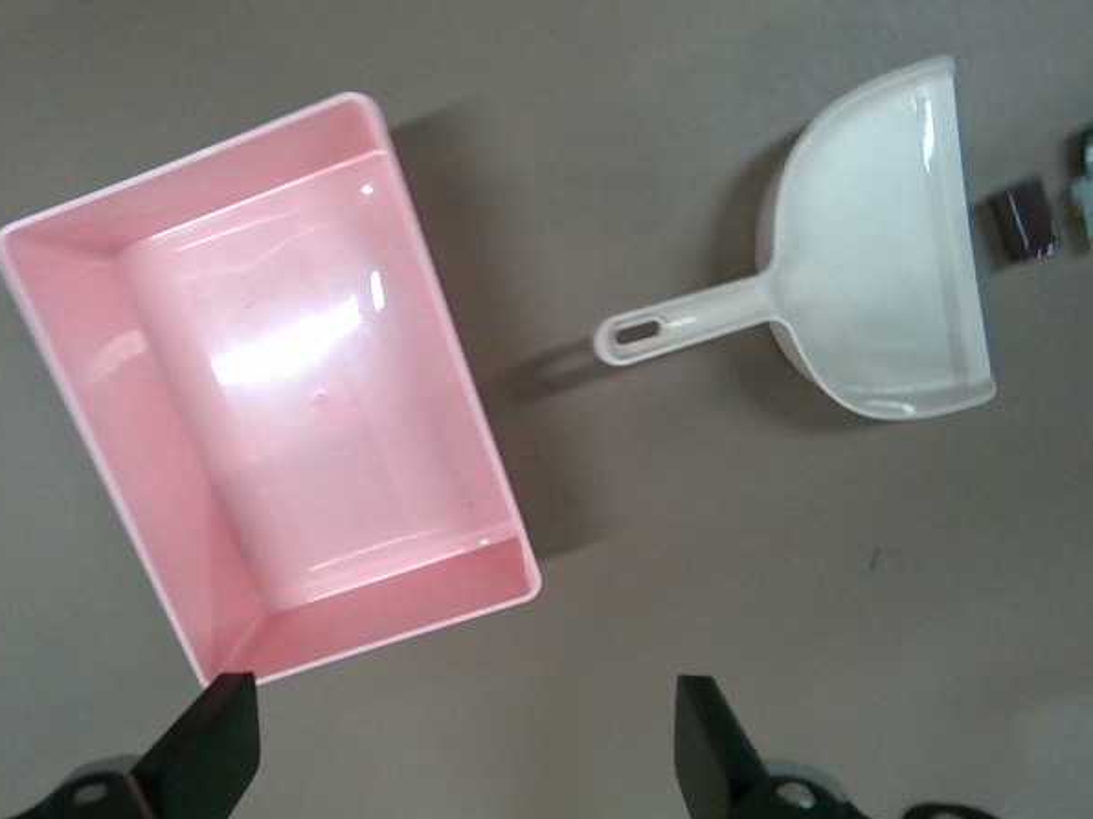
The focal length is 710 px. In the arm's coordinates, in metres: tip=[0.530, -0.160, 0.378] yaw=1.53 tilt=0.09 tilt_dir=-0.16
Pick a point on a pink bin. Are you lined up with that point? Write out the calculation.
Pink bin: pixel (234, 307)
Spot straight below the gripper: (498, 469)
Gap right in the image ~ -0.195 m
Gap up in the image ~ 0.105 m
Image right, in the arm's axes = (cos(yaw), sin(yaw)) = (cos(1.53), sin(1.53)) = (0.041, 0.999)
Image up, in the arm's axes = (-sin(yaw), cos(yaw)) = (-0.999, 0.041)
Move = gap right * image right + gap up * image up = -0.195 * (0.041, 0.999) + 0.105 * (-0.999, 0.041) = (-0.113, -0.191) m
New position = tip + move = (0.530, -0.160) + (-0.113, -0.191) = (0.417, -0.351) m
Distance to move = sqrt((-0.113)**2 + (-0.191)**2) = 0.222 m
Lined up (within 0.02 m)? 0.222 >= 0.02, so no
